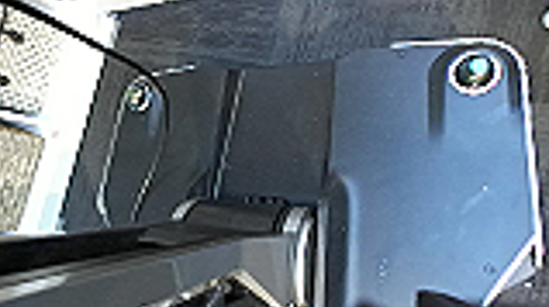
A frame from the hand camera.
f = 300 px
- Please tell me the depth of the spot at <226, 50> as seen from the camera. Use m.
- 0.76m.
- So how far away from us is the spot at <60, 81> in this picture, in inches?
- 35in.
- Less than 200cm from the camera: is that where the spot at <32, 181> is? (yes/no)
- Yes.
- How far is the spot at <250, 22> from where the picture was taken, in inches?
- 29in.
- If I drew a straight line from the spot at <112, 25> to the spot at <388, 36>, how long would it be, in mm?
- 844mm.
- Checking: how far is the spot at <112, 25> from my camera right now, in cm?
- 96cm.
